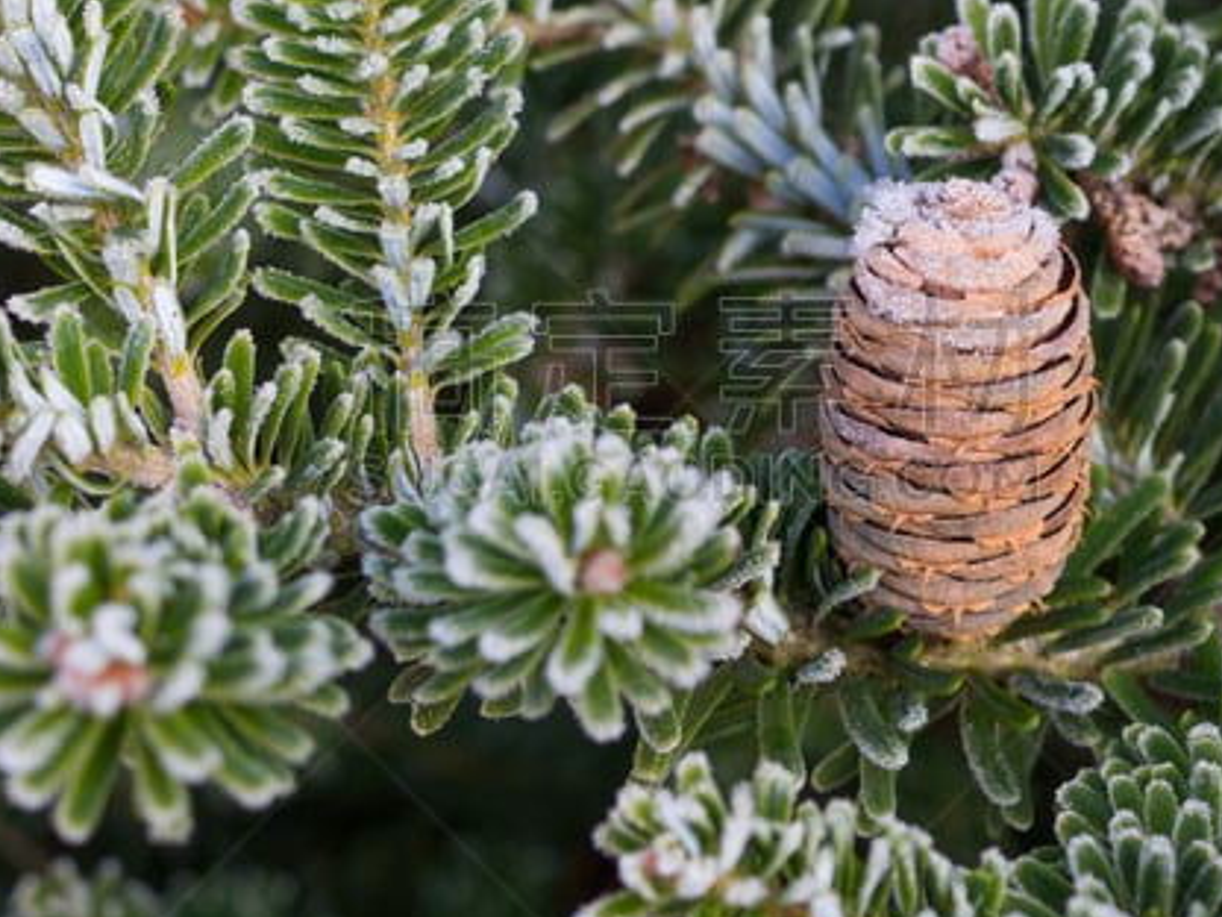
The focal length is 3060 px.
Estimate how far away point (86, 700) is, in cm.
29.8
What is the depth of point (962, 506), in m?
0.347
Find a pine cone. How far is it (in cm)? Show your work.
Position in the image: (959, 404)
Edge pixels: (959, 180), (959, 633)
Span in pixels = 633 - 180 = 453 px
Actual span ≈ 5.1 cm
Depth = focal length · actual span / span in pixels = 3060 · 5.1 / 453 = 34.5 cm
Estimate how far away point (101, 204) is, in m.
0.348
